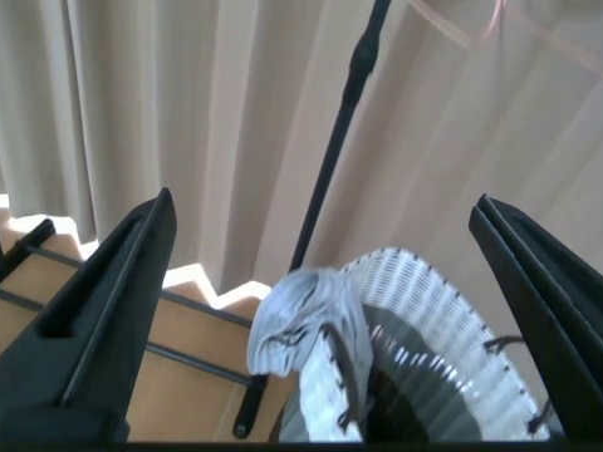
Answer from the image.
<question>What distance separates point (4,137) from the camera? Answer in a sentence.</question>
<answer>The estimated depth of point (4,137) from the camera is 37.0 inches.</answer>
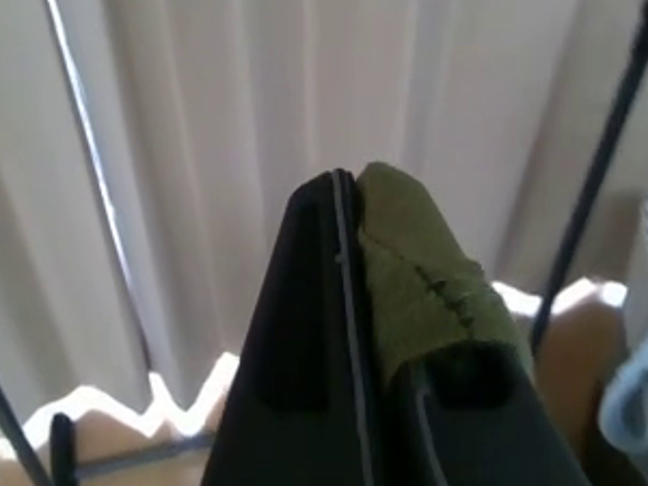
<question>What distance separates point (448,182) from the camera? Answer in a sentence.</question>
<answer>The estimated depth of point (448,182) from the camera is 41.4 inches.</answer>
